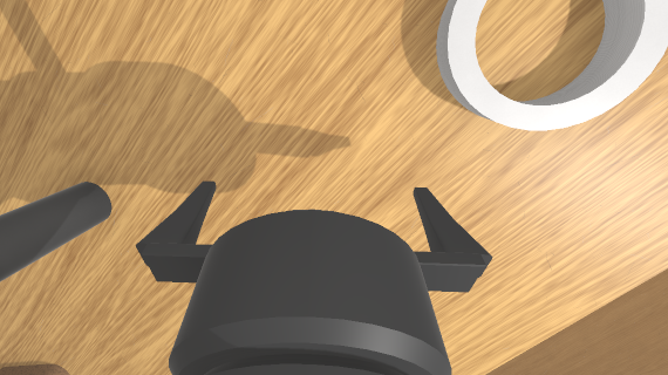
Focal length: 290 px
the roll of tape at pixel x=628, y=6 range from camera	14.9 cm.
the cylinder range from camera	18.8 cm.
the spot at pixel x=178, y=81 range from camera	21.3 cm.
